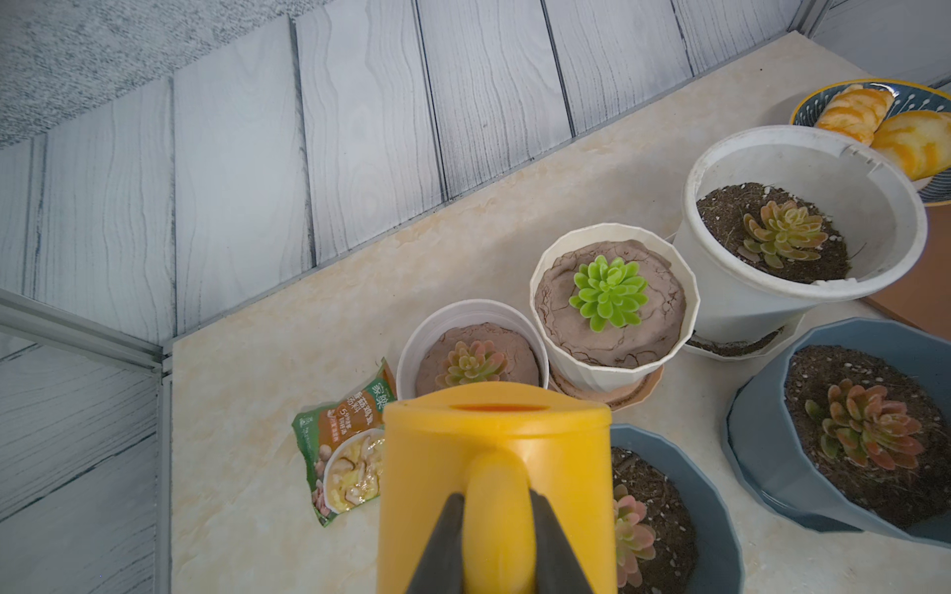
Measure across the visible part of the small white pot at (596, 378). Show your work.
Physical size ~ 13.7 cm
Edges: (565, 234), (657, 368)
Apparent size = sqrt((657 - 565)**2 + (368 - 234)**2) = 163 px
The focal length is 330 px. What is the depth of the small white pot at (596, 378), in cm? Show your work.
Distance = focal length * physical size / apparent size = 330 * 13.7 / 163 = 27.7 cm
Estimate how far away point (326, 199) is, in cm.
45.0
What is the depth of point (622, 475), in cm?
27.3
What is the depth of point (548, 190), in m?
0.501
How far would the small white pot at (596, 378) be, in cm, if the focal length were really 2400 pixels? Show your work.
Distance = focal length * physical size / apparent size = 2400 * 13.7 / 163 = 201.7 cm
